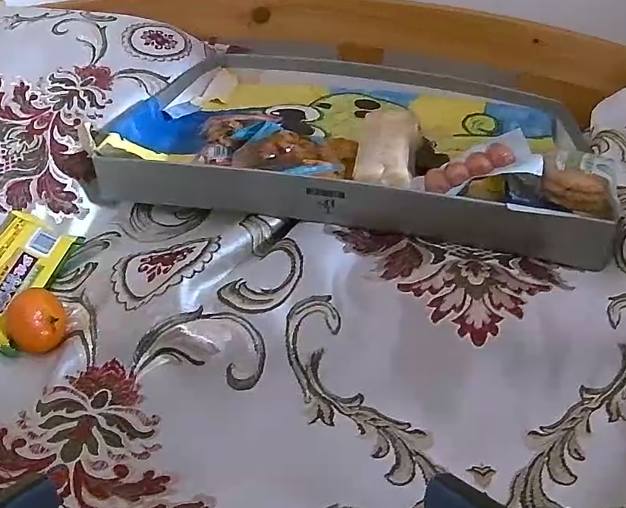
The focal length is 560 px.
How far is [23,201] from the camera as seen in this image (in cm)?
37.1

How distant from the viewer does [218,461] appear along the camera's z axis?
0.246 metres

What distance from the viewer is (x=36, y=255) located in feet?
1.107

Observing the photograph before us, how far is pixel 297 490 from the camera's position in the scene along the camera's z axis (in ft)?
0.748

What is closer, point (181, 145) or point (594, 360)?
point (594, 360)

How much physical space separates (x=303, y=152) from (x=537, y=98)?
27.0cm

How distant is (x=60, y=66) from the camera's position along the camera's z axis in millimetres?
454

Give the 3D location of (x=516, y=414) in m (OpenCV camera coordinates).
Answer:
(0.104, 0.077, 0.266)

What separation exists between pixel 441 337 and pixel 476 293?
0.033 metres

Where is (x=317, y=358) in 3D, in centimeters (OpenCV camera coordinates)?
(0.3, 5.5, 29.5)

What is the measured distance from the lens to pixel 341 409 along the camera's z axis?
0.281 meters

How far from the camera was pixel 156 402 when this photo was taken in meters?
0.272

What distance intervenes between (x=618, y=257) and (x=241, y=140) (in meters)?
0.273

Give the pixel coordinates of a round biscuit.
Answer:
(572,186)

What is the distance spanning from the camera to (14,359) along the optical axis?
0.947ft

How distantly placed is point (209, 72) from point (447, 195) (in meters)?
0.322

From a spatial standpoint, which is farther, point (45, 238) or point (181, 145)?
point (181, 145)

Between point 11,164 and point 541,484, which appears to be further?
point 11,164
